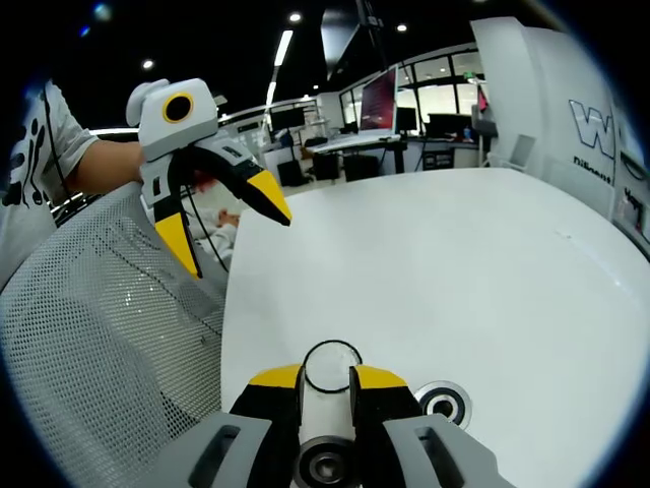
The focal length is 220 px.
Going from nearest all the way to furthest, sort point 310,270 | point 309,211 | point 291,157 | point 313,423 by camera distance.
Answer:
point 313,423 < point 310,270 < point 309,211 < point 291,157

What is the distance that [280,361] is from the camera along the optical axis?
15.5 centimetres

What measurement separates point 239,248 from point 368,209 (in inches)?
9.05

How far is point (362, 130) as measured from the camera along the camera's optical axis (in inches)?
29.18

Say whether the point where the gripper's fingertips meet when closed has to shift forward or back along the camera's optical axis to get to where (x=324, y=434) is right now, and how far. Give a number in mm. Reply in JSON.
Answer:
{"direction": "back", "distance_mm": 23}

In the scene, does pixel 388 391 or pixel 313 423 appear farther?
pixel 313 423

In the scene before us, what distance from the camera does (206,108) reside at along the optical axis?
135mm

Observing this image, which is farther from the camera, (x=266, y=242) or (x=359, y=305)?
(x=266, y=242)

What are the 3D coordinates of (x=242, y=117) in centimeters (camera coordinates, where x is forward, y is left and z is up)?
(385.0, 193.8, 318.6)

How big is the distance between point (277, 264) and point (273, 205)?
0.14 m

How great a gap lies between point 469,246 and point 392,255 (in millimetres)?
111

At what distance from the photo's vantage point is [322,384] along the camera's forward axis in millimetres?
135

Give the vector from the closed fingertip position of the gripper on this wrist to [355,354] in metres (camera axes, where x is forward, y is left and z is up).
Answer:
(0.027, -0.018, -0.012)

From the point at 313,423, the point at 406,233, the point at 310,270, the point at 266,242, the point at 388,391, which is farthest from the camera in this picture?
the point at 266,242

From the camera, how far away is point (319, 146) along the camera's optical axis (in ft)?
2.06

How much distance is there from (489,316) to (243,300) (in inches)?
9.88

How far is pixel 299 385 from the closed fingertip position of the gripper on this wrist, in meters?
0.04

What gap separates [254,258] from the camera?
292mm

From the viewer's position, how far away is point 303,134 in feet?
11.53

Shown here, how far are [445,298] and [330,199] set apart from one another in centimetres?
32.6

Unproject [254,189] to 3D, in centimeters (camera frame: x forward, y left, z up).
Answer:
(14.1, 5.2, 4.8)

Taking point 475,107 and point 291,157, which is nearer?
point 475,107

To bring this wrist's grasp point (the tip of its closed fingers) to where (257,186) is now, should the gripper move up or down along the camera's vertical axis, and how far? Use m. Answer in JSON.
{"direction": "up", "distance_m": 0.112}

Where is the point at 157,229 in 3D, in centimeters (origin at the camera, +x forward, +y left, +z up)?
(10.7, 11.0, 1.8)

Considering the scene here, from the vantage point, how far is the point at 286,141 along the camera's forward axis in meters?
3.17

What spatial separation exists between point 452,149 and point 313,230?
2002 millimetres

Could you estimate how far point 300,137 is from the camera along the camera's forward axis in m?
3.46
